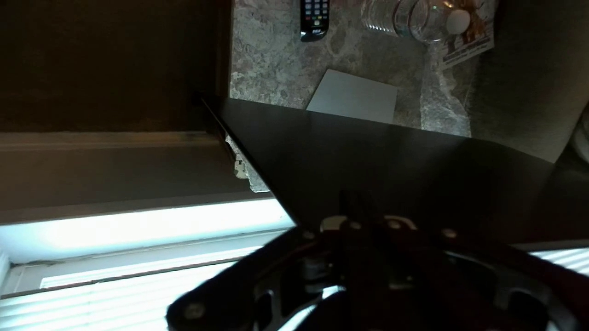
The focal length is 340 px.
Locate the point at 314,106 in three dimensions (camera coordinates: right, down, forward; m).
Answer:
(0.031, -0.110, 0.605)

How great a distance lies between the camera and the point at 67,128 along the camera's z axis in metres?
0.968

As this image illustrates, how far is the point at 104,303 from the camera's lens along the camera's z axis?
1.660 feet

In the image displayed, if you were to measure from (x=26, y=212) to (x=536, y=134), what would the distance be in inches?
38.03

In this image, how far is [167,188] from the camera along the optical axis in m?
0.760

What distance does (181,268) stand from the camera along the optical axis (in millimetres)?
588

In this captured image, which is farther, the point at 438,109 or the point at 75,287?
the point at 438,109

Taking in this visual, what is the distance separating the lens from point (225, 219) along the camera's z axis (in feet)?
2.310

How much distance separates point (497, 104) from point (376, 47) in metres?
0.300

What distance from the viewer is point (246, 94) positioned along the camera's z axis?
55.2 cm

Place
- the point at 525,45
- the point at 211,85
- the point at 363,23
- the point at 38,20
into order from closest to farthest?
the point at 363,23 → the point at 525,45 → the point at 38,20 → the point at 211,85

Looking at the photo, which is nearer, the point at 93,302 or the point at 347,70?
the point at 93,302

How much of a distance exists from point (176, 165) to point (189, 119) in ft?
0.797

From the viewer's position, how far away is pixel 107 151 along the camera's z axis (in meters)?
0.956

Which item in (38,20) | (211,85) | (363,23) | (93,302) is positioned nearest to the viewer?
(93,302)

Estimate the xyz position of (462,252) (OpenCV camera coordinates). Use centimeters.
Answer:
(5.5, 2.8, 11.2)

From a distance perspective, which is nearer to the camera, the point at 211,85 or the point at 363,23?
the point at 363,23

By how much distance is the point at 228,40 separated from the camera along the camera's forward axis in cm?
52.9

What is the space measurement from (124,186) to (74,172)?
0.157 meters

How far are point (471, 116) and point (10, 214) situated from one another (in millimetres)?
913

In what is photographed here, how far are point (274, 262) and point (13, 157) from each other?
102.0cm

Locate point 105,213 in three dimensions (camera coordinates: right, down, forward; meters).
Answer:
(-0.351, 0.083, 0.619)

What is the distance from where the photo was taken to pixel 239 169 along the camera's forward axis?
24.73 inches
